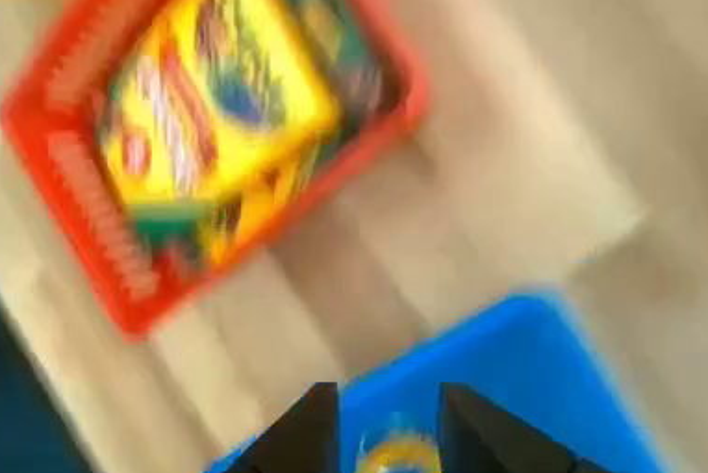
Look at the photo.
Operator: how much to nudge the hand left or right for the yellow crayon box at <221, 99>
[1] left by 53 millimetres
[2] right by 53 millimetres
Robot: [1]
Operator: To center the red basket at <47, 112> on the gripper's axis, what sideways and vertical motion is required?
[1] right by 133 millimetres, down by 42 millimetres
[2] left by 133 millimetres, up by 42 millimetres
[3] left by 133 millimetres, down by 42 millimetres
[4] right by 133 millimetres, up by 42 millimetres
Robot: [2]
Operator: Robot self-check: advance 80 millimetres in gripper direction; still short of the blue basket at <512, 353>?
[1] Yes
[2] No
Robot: [1]
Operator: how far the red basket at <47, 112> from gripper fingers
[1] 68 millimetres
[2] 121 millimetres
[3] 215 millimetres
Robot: [3]
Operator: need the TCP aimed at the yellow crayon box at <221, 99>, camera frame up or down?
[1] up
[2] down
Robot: [1]
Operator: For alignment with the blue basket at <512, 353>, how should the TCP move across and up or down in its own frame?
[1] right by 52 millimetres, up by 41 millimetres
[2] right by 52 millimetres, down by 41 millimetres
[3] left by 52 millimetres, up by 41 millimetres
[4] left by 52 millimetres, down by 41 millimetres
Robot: [2]
